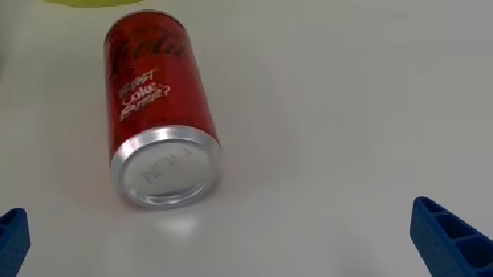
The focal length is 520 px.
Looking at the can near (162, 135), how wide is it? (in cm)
around 4.7 cm

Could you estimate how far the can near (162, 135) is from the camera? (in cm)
around 22.7 cm

